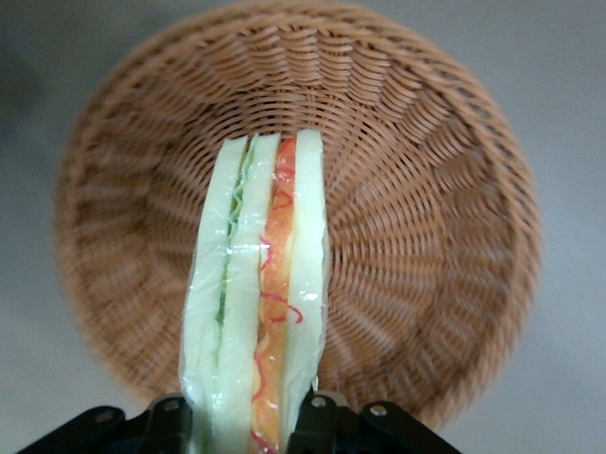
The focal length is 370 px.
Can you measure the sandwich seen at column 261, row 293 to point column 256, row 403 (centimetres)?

3.4

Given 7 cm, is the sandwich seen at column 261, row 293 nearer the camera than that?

No.

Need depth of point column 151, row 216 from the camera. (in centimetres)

25.3

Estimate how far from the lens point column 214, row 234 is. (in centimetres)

13.6

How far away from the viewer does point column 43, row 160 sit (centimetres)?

27.5

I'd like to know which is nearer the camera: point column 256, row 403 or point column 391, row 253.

point column 256, row 403

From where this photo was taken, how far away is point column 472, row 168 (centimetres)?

21.3

